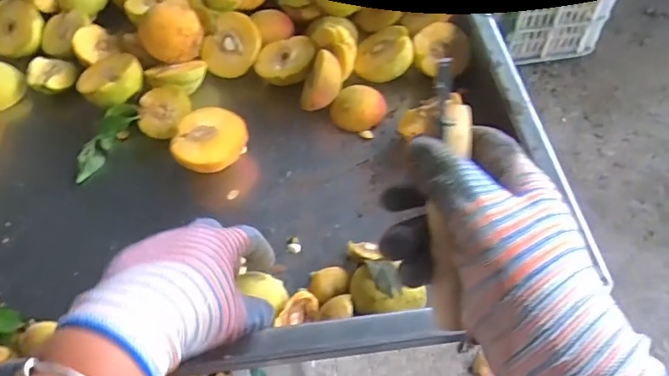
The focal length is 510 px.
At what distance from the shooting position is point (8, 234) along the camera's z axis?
48.1 cm

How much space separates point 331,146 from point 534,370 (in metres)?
0.345

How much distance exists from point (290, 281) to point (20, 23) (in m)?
0.462

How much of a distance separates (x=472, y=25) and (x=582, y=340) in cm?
41.0

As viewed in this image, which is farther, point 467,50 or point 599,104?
point 599,104

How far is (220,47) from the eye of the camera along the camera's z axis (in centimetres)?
56.0

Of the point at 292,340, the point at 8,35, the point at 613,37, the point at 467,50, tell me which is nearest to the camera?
the point at 292,340

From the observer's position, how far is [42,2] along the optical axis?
1.991 ft

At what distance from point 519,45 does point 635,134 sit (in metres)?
0.293

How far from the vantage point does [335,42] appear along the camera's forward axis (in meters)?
0.530

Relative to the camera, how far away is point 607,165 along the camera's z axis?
97.6 centimetres

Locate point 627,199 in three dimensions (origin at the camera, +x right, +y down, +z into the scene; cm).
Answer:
(54.1, 2.1, 94.0)

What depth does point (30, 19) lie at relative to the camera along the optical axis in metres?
0.603

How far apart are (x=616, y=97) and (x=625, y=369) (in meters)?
1.019

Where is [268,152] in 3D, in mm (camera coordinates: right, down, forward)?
(-67, -37, 516)

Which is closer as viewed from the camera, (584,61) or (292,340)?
(292,340)

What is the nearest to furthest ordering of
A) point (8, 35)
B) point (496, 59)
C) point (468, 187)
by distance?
point (468, 187), point (496, 59), point (8, 35)

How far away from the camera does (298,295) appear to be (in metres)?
0.405

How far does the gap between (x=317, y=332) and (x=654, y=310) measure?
729 mm

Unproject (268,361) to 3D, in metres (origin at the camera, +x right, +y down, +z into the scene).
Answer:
(-0.045, 0.119, 0.348)

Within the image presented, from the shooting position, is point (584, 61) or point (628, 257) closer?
point (628, 257)

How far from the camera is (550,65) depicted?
1130mm

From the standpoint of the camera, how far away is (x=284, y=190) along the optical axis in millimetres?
486
